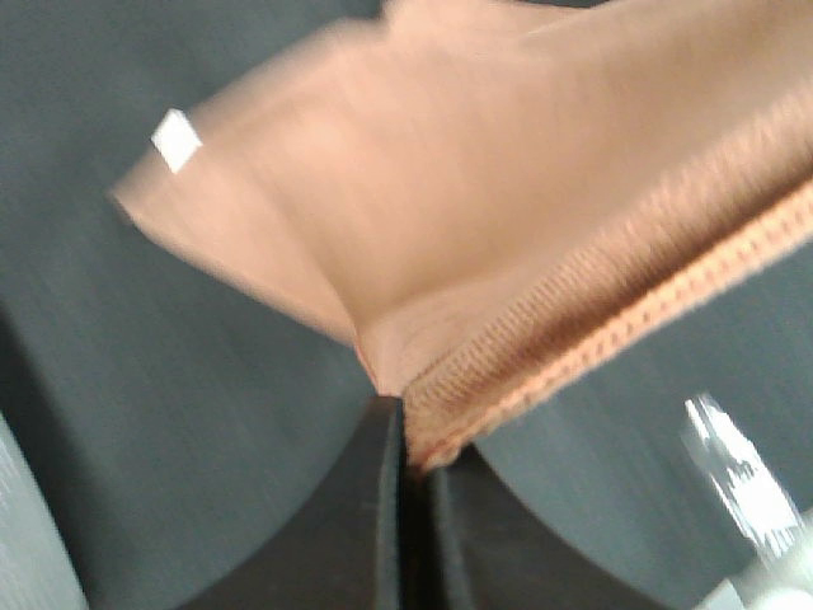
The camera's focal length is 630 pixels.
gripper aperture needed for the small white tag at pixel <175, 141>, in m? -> Roughly 0.028 m
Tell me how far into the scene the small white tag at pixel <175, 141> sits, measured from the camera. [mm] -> Roughly 446 mm
